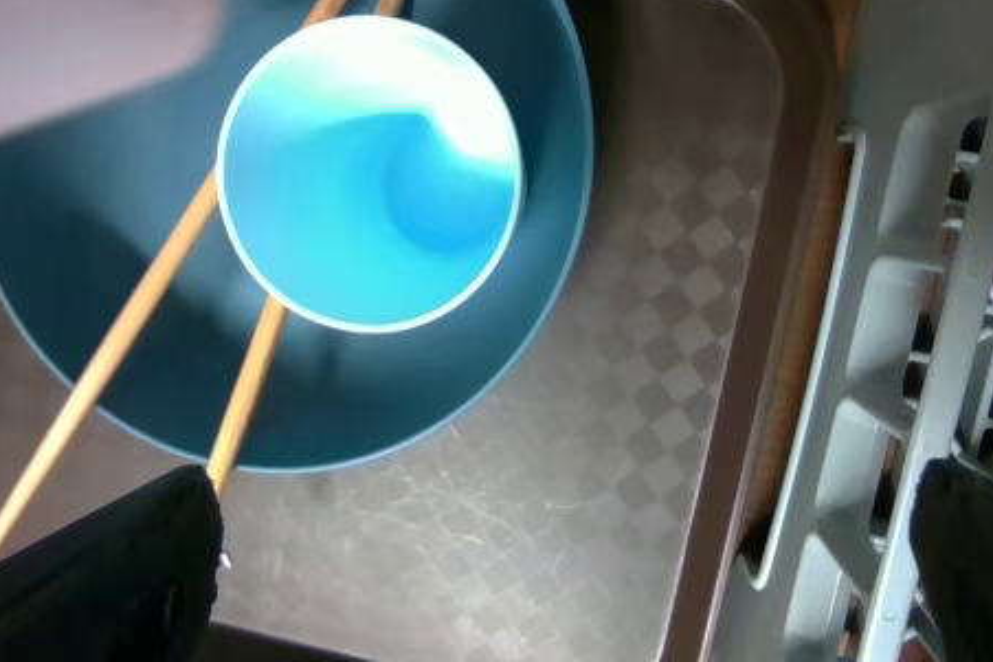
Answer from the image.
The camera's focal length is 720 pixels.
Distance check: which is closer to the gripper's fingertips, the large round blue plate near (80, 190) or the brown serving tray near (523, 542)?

brown serving tray

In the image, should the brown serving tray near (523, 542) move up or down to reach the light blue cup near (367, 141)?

up

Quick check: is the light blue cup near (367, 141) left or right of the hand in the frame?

left

